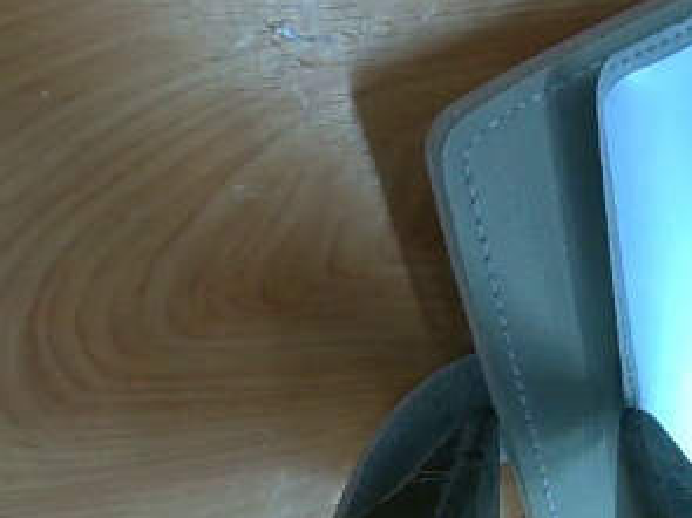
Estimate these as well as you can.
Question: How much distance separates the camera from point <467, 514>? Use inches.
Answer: Roughly 4.0 in from the viewpoint.

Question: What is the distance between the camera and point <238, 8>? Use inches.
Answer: 4.5 in from the camera.

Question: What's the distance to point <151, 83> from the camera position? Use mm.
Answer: About 114 mm from the camera.

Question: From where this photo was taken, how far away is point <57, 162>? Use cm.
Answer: About 11.4 cm from the camera.

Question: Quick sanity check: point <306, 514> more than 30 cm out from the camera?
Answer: nope

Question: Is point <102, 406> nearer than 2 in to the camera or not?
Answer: nope

